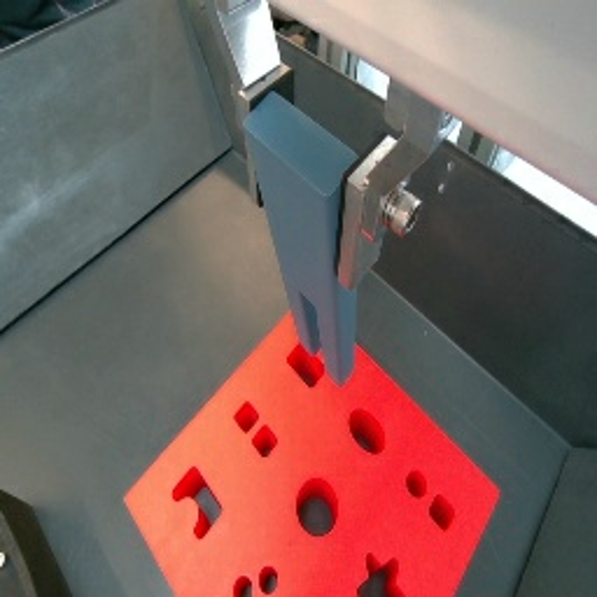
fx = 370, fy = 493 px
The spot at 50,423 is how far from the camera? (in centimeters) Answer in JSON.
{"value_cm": 38.7}

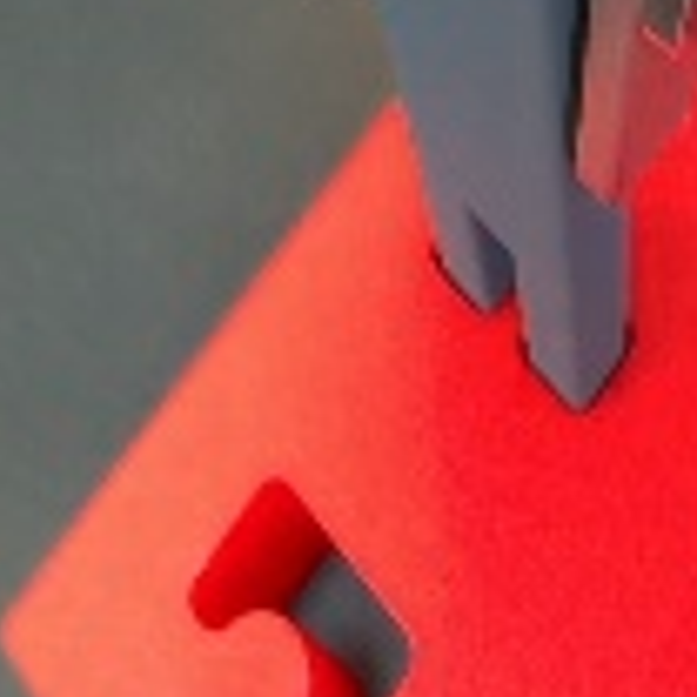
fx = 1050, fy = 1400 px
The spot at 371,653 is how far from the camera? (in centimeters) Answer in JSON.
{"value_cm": 25.0}

